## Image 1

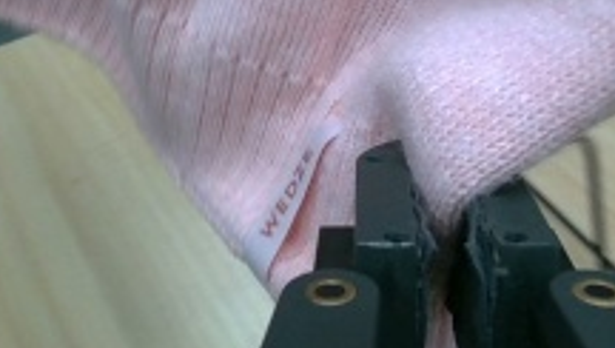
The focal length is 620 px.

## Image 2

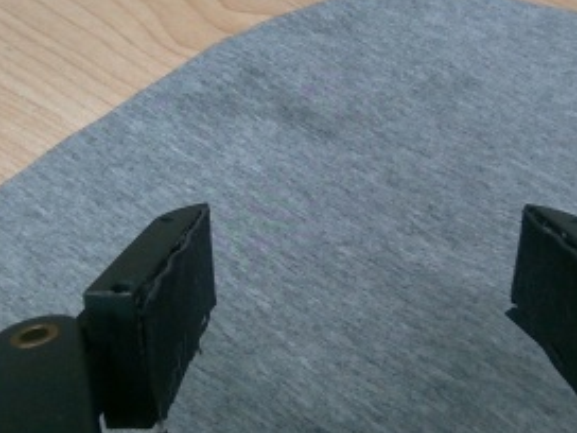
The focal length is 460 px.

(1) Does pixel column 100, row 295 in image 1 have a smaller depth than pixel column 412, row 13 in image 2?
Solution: no
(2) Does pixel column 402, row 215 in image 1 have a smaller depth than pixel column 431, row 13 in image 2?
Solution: yes
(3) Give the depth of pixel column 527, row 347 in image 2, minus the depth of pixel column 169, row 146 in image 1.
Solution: -2.1 in
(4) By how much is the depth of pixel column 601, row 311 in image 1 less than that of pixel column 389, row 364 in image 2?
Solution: 2.1 in
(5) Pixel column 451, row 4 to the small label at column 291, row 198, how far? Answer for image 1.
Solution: approximately 2.3 in
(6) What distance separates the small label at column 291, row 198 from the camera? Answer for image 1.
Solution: approximately 5.9 in
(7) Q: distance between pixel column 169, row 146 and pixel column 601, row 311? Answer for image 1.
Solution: approximately 5.0 in
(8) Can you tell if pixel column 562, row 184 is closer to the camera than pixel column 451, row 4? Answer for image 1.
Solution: no
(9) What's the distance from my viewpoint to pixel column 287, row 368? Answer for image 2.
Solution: approximately 4.6 in
